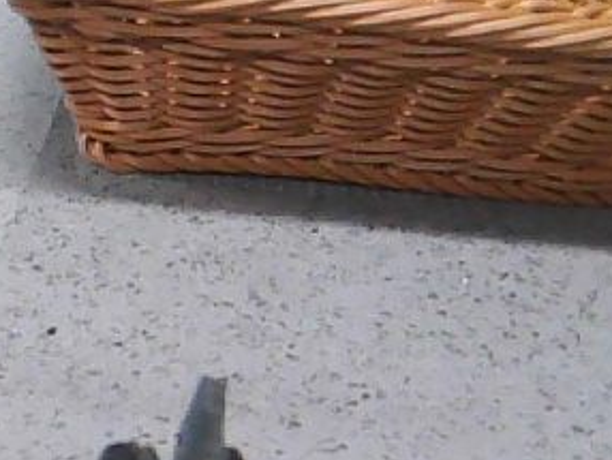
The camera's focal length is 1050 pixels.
The brown wicker basket at <416, 20> is at a depth of 254 mm.
In camera coordinates, the point at <54, 401> has a depth of 212 mm.
Of the point at <450, 174> and the point at <264, 65>, nearest the camera position is the point at <264, 65>.
The estimated depth of the point at <153, 362> from the camera is 228 mm.
The depth of the point at <3, 435> is 200 mm.
Between the point at <328, 249> and the point at <525, 381>, the lens is nearest to the point at <525, 381>.
